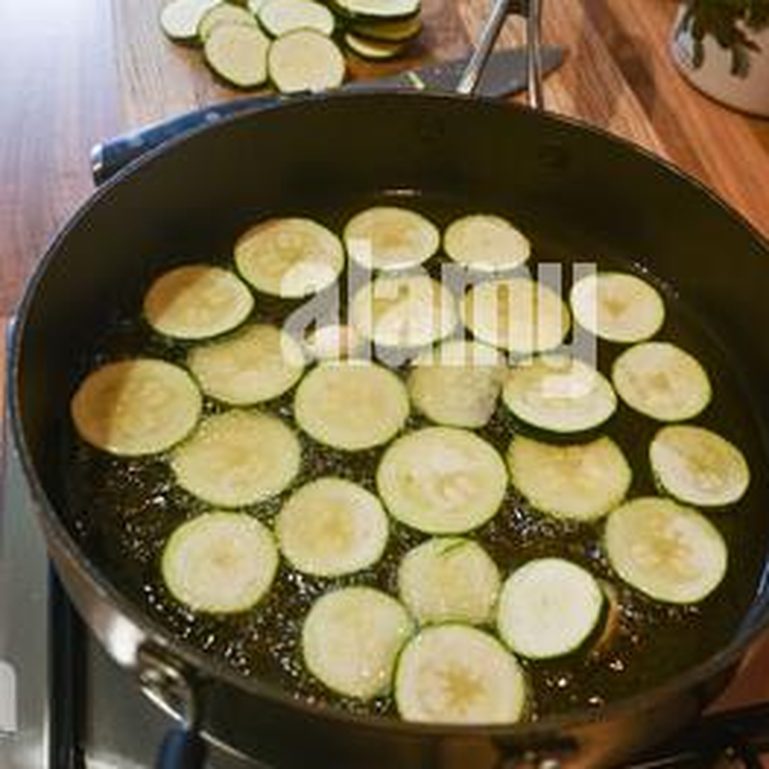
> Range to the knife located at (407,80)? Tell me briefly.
Close to 84.1 cm.
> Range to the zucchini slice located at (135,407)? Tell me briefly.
Close to 68.6 cm.
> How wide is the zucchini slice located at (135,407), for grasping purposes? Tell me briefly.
That'd be about 5.1 cm.
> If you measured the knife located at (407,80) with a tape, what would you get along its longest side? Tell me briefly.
Roughly 23.6 cm at its longest.
